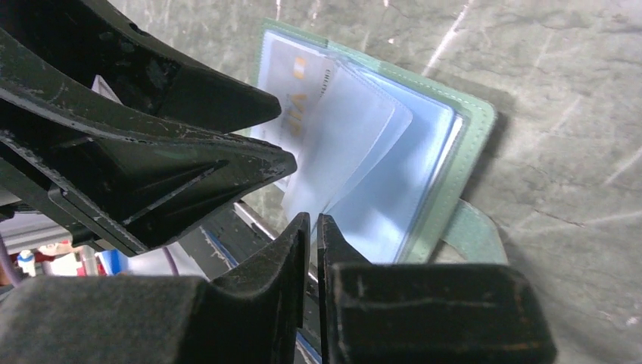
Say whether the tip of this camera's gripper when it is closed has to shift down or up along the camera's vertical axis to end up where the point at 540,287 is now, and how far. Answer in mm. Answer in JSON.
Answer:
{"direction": "down", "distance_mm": 22}

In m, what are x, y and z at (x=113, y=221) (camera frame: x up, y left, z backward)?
(-0.016, 0.085, -0.130)

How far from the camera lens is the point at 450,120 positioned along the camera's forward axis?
0.415 ft

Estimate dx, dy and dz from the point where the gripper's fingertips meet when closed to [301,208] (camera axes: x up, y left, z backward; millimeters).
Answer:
(2, 9, -46)

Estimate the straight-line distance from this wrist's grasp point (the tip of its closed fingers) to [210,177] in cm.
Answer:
5.2

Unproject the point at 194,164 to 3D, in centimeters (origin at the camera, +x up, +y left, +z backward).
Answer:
(0.7, 5.7, -14.1)

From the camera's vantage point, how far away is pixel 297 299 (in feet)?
0.331

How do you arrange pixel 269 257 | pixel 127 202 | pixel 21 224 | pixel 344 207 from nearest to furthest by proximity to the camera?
1. pixel 269 257
2. pixel 127 202
3. pixel 344 207
4. pixel 21 224

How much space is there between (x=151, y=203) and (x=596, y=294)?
17.2cm

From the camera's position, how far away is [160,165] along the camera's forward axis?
0.136 metres

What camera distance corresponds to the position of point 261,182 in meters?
0.164

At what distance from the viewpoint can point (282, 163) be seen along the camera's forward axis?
0.525 ft

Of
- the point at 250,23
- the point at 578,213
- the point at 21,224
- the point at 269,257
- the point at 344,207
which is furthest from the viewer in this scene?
the point at 21,224

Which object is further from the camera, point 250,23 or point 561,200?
point 250,23

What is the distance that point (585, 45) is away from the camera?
103 mm

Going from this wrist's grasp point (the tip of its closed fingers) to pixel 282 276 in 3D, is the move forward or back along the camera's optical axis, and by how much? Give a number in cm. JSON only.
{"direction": "back", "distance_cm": 7.2}

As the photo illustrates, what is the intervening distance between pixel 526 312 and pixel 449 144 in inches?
4.18

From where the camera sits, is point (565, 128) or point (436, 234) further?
point (436, 234)

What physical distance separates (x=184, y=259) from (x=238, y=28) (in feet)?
0.974

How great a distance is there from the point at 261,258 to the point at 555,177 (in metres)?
0.104

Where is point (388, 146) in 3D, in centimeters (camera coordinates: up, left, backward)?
(1.5, -2.7, -14.5)

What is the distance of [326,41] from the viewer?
7.10 inches

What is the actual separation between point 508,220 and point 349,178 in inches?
2.81

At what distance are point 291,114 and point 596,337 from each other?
17.2cm

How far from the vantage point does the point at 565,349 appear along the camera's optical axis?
0.400 ft

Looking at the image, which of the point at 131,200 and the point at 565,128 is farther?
the point at 131,200

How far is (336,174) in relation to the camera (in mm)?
169
